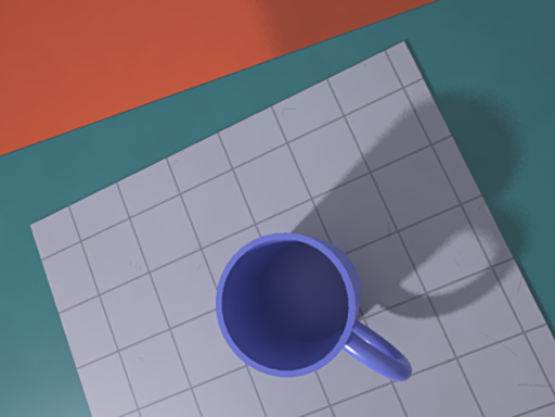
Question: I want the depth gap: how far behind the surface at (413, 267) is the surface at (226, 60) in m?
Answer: approximately 0.93 m

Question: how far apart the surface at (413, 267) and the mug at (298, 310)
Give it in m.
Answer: approximately 0.07 m

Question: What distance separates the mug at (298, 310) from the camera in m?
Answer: approximately 0.30 m

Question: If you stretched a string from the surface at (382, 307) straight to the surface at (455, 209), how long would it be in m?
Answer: approximately 0.07 m

